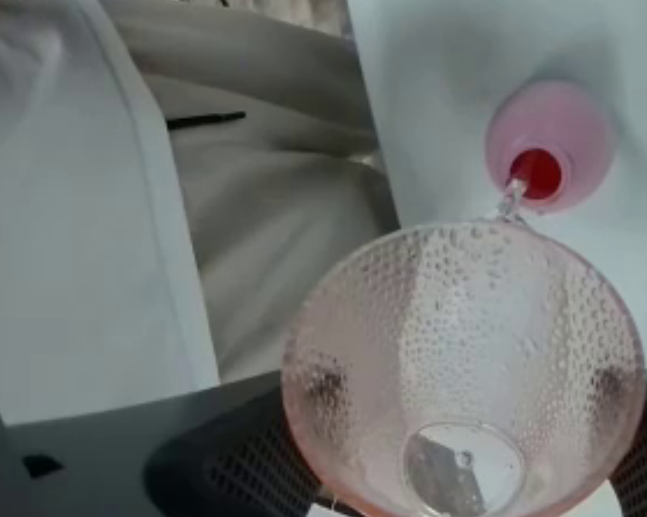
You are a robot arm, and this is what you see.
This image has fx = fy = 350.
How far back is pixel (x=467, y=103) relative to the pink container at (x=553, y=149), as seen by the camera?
5.7in.

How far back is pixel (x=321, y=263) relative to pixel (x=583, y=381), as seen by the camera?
10.0in.

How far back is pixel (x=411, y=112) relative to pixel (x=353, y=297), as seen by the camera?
7.7in.

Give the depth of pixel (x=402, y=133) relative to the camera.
11.5in.

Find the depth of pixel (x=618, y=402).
2.1in.

